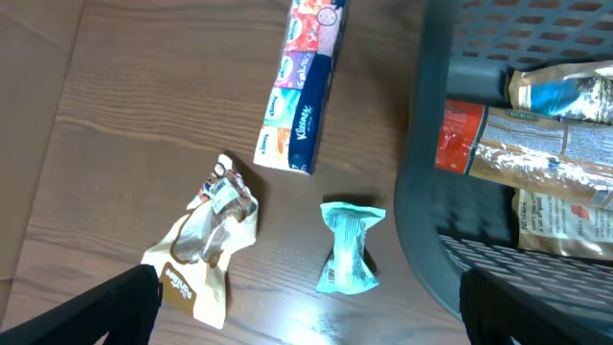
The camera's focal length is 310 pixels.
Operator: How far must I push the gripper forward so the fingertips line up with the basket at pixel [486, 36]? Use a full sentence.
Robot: The remaining forward travel before the fingers are even with the basket is 12.3 inches.
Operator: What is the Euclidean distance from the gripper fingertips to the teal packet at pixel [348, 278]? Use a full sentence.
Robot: Right now, the teal packet is 12.2 inches from the gripper tips.
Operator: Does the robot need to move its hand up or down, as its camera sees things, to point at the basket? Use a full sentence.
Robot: To line up on the basket, the camera view shows the gripper should go up.
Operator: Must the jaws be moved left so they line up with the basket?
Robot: no
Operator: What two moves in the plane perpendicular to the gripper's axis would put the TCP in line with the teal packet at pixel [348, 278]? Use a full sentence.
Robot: The gripper should go 1.9 inches to the right and 8.5 inches down.
